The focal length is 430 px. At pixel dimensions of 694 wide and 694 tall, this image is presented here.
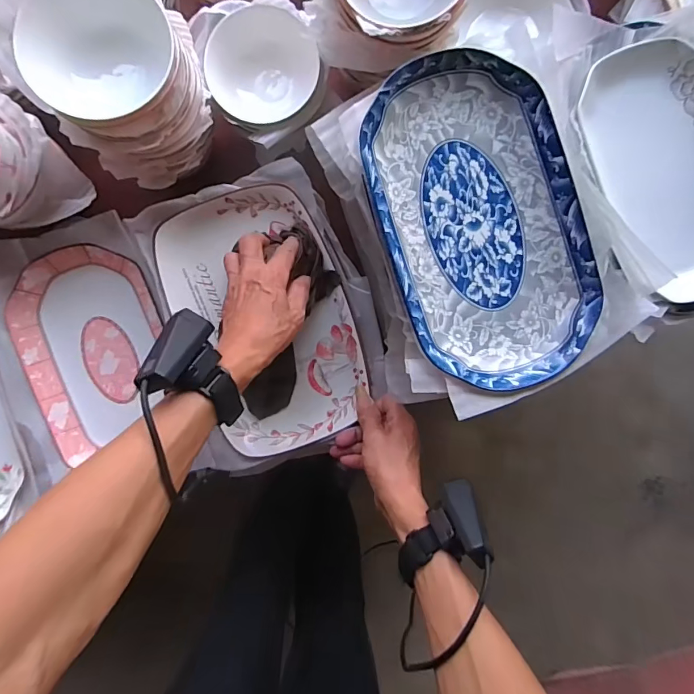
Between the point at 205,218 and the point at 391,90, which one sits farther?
the point at 205,218

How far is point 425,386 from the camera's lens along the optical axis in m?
0.414

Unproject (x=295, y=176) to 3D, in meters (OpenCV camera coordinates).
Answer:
(-0.057, -0.193, 0.469)

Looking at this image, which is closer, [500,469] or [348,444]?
[348,444]

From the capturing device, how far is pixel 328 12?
0.394m

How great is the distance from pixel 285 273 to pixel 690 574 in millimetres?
1441

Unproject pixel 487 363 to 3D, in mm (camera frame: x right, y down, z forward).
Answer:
(143, 14, 436)

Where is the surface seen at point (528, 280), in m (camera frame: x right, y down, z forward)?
(0.188, -0.071, 0.435)

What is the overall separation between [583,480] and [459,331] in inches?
40.63

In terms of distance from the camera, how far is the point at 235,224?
504 mm

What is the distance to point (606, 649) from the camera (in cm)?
125.1

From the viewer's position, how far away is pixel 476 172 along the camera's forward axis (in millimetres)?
419

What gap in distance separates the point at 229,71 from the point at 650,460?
1.296 meters

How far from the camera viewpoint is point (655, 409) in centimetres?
113.3

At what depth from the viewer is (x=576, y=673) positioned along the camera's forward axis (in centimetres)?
123.0

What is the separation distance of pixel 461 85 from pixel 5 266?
1.830 feet

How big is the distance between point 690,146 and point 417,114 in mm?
318

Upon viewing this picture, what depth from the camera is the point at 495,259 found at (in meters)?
0.432

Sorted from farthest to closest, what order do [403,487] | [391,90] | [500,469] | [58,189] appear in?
[500,469], [58,189], [403,487], [391,90]

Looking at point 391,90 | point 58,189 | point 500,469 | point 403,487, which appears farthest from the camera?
point 500,469

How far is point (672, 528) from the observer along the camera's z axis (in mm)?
1192

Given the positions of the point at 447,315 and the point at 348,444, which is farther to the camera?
the point at 348,444

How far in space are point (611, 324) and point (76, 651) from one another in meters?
0.489
